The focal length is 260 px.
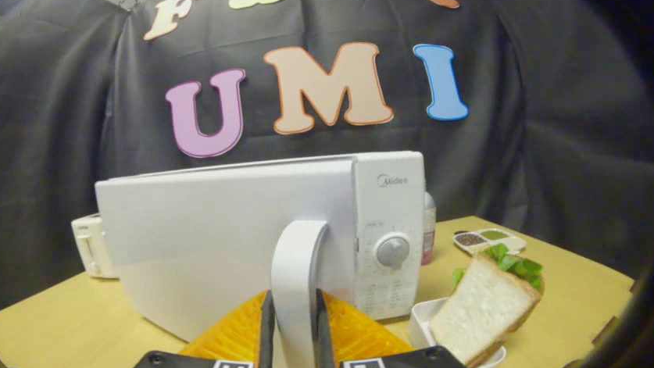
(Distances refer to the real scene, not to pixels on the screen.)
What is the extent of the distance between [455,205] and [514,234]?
277 millimetres

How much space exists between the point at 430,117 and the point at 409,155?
1.903 feet

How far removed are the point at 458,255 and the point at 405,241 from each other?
329 mm

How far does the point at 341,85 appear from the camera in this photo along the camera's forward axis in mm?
724

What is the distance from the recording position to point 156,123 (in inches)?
29.64

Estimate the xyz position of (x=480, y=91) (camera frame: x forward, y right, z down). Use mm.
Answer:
(739, 562, -380)

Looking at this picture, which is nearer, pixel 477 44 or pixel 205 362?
pixel 205 362

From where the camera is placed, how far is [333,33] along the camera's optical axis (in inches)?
27.89

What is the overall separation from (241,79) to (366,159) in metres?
0.652

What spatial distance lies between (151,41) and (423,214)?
1.187m

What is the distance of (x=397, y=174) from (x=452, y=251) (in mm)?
397

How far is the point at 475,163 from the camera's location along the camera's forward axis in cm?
77.7

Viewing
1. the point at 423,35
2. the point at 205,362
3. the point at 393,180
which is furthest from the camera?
the point at 423,35

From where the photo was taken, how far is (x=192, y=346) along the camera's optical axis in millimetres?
67

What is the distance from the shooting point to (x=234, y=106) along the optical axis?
736 mm

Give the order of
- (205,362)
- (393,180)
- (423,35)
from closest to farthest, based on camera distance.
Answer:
(205,362) → (393,180) → (423,35)

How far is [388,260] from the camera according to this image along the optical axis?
0.911 ft

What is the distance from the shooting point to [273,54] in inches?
27.85

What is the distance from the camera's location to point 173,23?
2.322ft

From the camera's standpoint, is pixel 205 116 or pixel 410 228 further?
pixel 205 116

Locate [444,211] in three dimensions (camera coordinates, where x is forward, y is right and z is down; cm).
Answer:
(79.7, 39.8, 10.1)

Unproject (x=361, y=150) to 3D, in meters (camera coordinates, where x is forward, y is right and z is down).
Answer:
(0.756, 0.104, -0.115)
